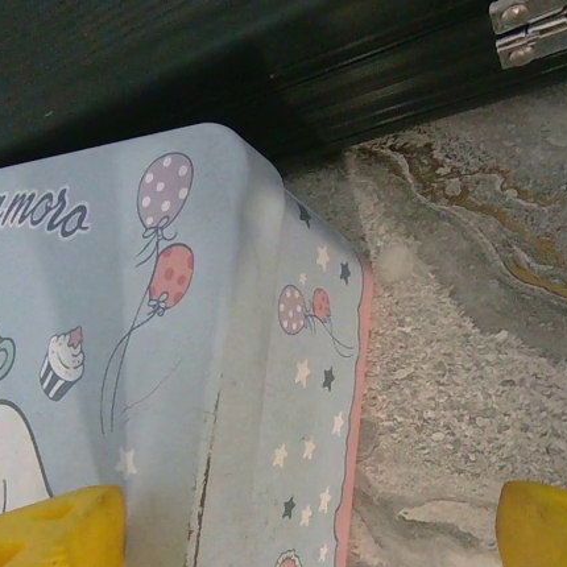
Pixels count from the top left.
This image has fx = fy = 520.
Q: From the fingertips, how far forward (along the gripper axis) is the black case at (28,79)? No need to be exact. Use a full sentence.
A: Along the gripper's pointing direction, the black case at (28,79) lies ahead of the fingertips by 11 cm.
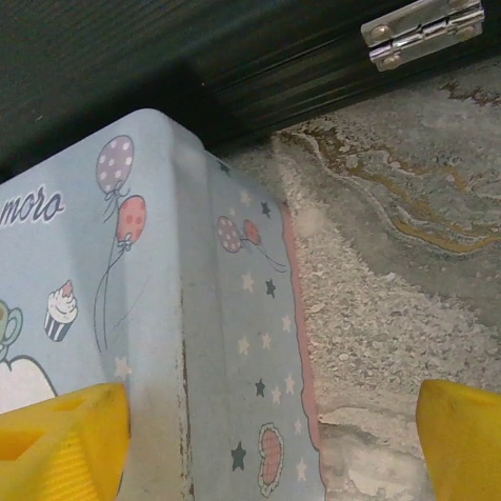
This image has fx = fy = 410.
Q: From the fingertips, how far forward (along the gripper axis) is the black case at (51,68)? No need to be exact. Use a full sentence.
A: Along the gripper's pointing direction, the black case at (51,68) lies ahead of the fingertips by 11 cm.
